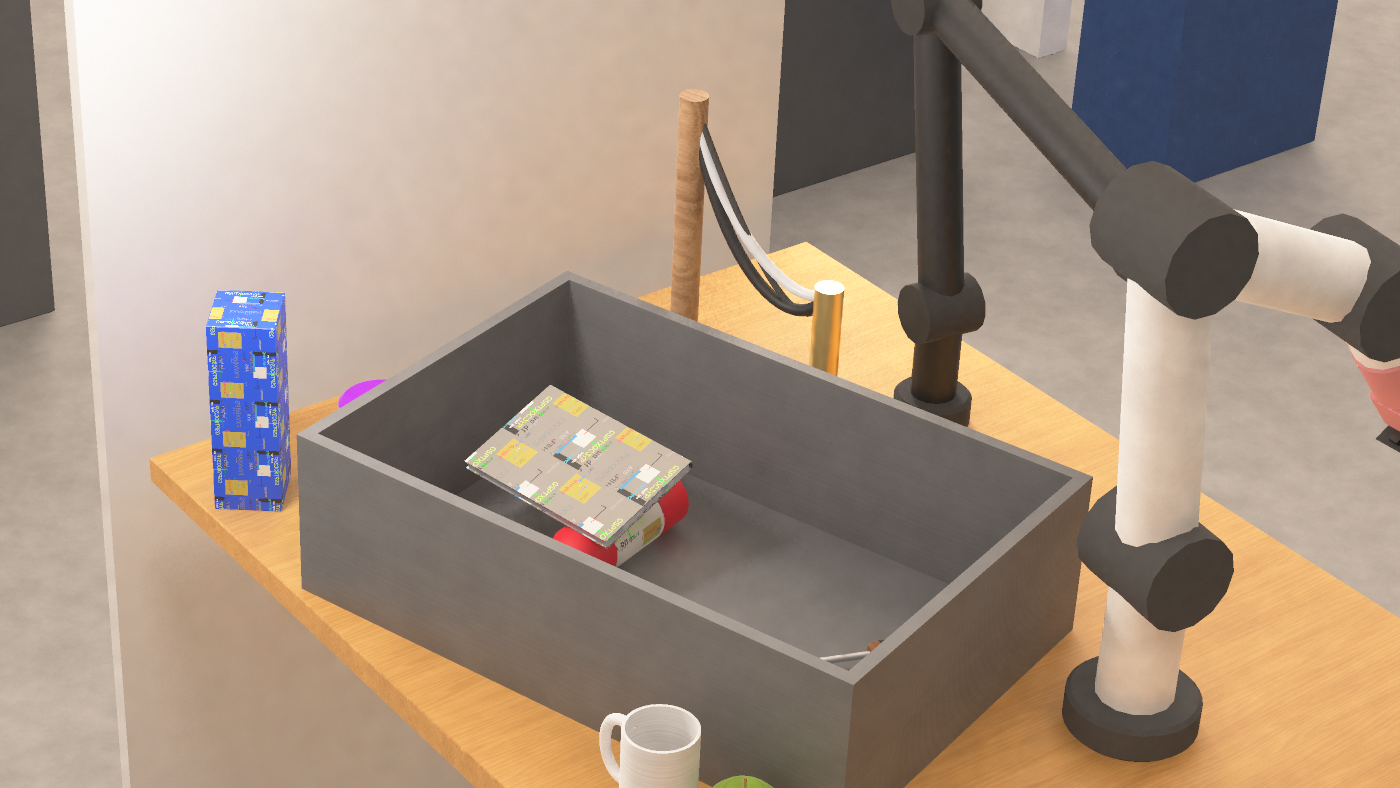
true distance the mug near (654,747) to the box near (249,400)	0.58 m
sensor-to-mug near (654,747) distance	2.46 m
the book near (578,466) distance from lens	2.77 m
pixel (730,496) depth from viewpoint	2.89 m
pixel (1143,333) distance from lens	2.36 m
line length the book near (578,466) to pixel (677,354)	0.17 m
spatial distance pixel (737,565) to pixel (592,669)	0.29 m
